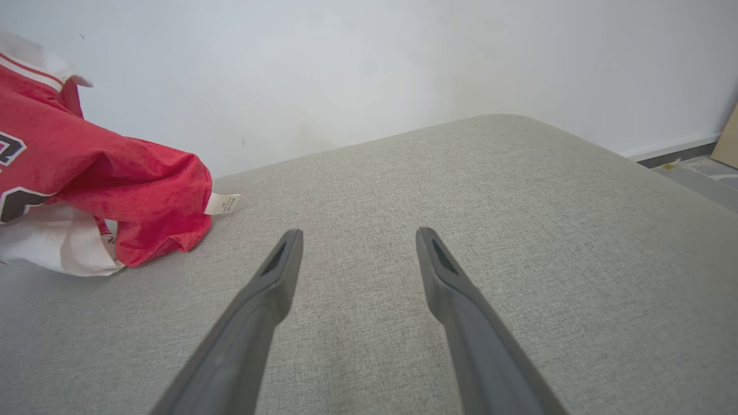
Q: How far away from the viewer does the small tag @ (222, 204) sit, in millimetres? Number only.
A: 323
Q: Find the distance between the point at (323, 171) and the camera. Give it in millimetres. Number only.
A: 358
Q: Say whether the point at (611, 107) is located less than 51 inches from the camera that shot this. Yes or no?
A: yes
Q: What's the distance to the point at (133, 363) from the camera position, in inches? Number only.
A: 7.1
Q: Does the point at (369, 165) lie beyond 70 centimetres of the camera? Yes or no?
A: no
